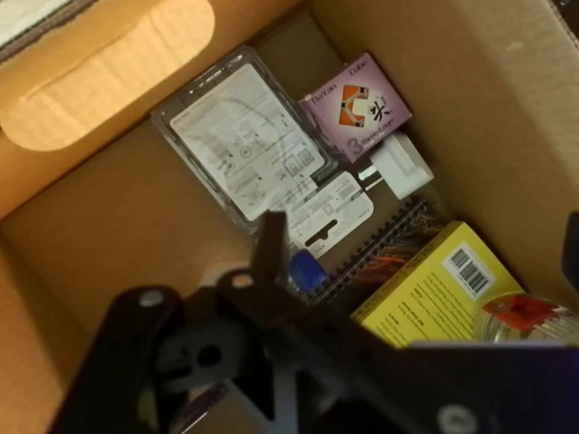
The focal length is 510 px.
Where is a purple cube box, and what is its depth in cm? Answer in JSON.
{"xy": [359, 105], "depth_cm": 38.9}
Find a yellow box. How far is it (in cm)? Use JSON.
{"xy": [443, 288], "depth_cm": 43.0}
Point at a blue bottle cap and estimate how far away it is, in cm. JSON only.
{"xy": [307, 271], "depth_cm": 39.5}
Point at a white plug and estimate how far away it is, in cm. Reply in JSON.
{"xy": [401, 165], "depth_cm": 40.3}
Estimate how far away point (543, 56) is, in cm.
23.3
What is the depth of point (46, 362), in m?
0.332
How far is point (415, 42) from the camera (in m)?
0.323
